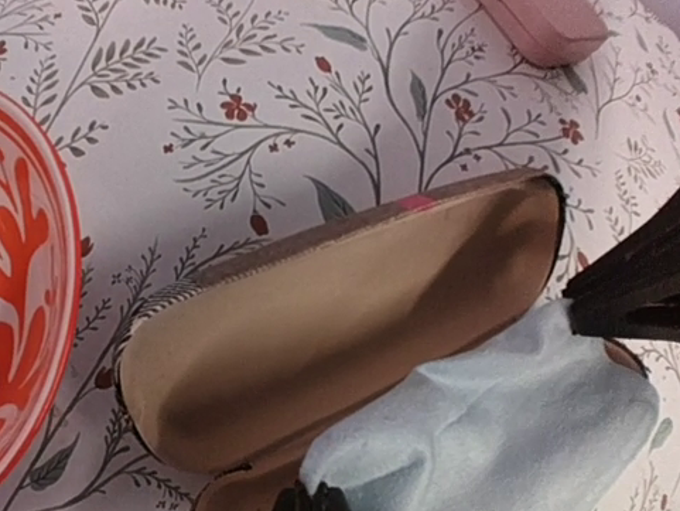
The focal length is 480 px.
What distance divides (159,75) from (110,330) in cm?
10.4

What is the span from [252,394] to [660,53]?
0.431 metres

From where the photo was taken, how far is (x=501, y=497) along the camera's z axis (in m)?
0.112

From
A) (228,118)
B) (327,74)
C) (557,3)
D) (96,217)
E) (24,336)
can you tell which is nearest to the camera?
(24,336)

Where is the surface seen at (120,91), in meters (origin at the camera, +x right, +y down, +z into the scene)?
(-0.085, -0.065, 0.169)

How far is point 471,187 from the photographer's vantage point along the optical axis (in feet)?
0.454

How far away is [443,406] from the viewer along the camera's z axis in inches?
4.59

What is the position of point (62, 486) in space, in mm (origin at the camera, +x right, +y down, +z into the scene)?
(-83, 70, 118)

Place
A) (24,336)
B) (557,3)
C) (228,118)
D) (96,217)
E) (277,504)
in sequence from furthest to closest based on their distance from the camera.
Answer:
1. (557,3)
2. (228,118)
3. (96,217)
4. (24,336)
5. (277,504)

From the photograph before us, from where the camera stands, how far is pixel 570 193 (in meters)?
0.225

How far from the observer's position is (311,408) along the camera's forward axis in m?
0.145

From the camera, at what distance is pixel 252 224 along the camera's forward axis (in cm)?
16.7

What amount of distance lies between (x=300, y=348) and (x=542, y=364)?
2.81 inches

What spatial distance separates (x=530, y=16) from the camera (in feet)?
0.763

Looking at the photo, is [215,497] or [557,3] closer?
[215,497]

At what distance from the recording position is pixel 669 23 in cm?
37.8

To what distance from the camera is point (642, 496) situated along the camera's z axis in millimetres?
180

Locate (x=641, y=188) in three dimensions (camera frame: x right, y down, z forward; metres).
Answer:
(0.181, -0.040, 0.250)

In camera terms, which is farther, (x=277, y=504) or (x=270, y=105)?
(x=270, y=105)

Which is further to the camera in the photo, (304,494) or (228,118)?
(228,118)

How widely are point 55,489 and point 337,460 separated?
3.63 inches

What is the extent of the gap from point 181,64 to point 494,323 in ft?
0.524

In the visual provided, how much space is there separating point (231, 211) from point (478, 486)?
0.390 feet
